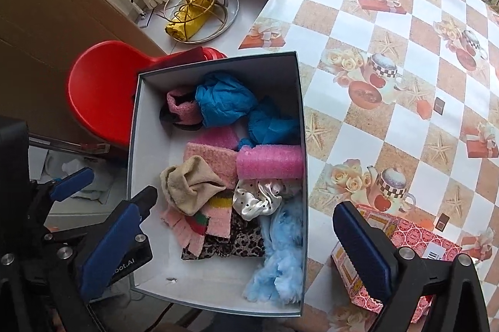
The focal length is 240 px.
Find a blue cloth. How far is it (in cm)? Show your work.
Position in the image: (223, 98)
Opposite edges: (216, 71), (233, 122)
Size in pixels = sqrt((233 - 216)^2 + (122 - 71)^2) = 54 px
Actual size ≈ 6.7 cm
Depth = focal length * actual size / size in pixels = 240 * 6.7 / 54 = 29.8 cm
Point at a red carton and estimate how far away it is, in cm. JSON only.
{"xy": [402, 233], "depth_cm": 13.3}
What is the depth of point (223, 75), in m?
0.285
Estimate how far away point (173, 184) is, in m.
0.265
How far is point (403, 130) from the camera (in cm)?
27.6
